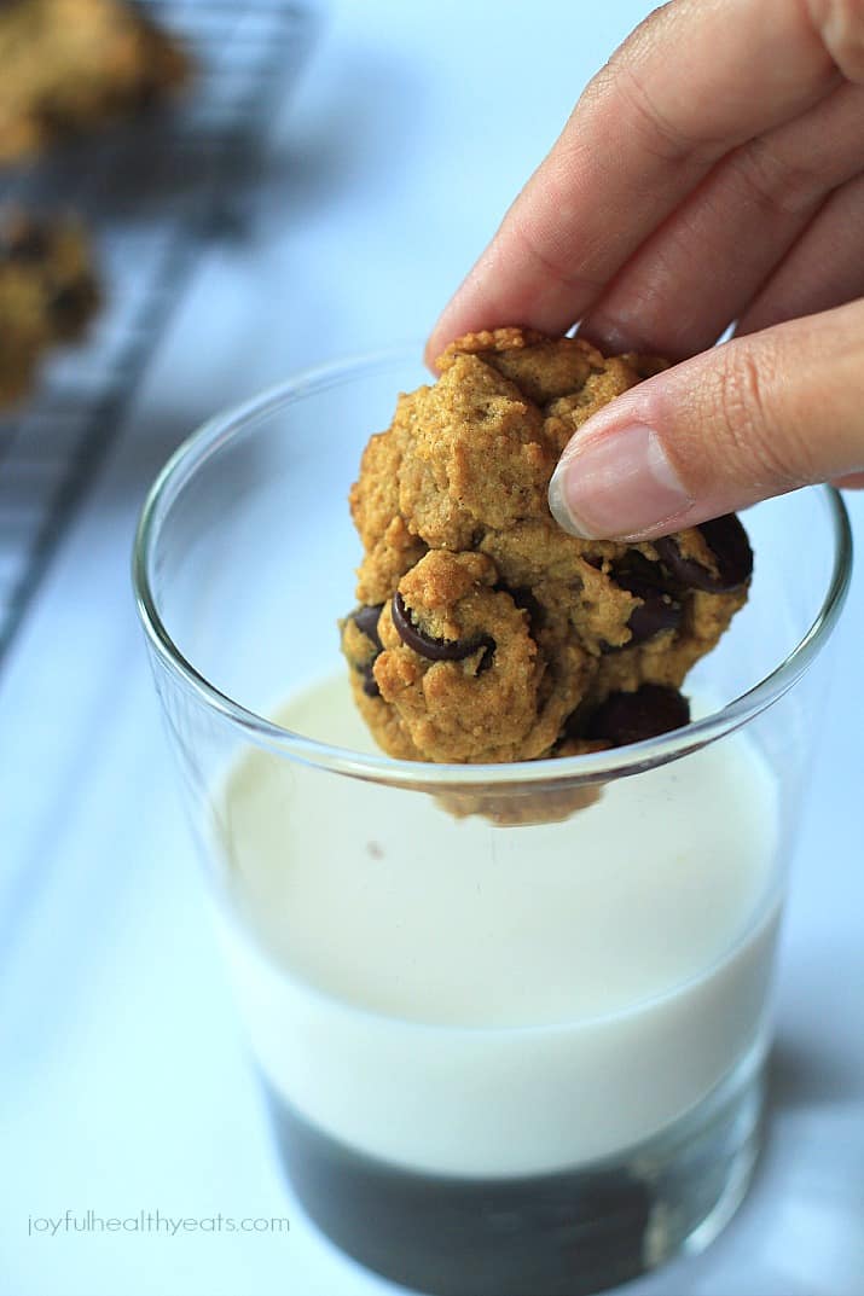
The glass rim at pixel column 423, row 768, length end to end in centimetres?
approximately 7.3cm

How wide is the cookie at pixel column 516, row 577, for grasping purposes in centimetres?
approximately 5.0cm

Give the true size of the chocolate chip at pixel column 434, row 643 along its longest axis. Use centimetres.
approximately 1.2cm

